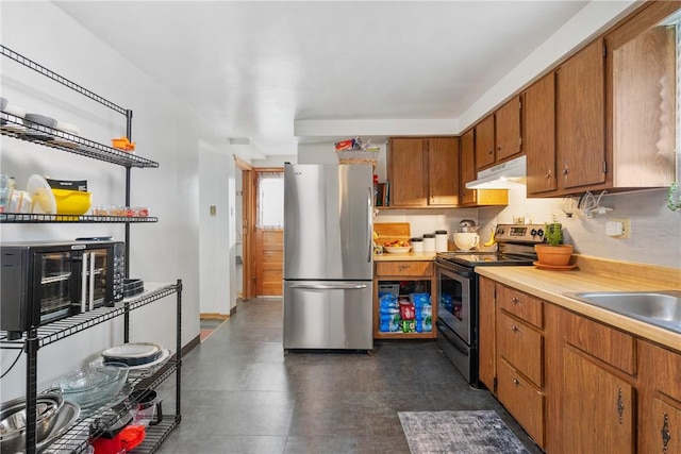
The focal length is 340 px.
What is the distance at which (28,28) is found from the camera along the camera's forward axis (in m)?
1.55

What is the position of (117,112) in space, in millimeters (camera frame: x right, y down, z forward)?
(-1415, -730, 2127)

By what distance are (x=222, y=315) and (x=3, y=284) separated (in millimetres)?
3298

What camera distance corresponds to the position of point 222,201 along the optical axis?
4.24 metres

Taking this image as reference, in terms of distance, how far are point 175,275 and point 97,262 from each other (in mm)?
1483

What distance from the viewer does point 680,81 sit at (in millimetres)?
1508

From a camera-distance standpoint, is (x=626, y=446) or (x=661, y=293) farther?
(x=661, y=293)

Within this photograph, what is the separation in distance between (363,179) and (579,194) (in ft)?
5.30

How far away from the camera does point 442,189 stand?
3.51m

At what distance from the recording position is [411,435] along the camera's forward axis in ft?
6.07

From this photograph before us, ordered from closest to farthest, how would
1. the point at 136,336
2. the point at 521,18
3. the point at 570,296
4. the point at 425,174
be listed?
the point at 570,296, the point at 521,18, the point at 136,336, the point at 425,174

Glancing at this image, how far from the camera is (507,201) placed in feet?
10.2

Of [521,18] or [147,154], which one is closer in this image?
[521,18]

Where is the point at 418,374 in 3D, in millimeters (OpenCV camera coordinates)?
(611, 1155, 2617)

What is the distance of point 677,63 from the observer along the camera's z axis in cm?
152

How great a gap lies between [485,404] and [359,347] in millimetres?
1173

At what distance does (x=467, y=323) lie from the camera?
7.98 feet

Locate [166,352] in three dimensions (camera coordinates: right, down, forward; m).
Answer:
(-0.98, 0.71, 1.89)

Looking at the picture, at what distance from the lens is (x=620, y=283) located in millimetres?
1706

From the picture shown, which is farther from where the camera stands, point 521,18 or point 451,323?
point 451,323

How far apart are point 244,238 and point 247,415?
3.35 meters

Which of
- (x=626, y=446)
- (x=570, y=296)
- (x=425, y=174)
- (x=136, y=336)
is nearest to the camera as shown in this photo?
(x=626, y=446)

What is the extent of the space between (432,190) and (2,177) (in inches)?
125
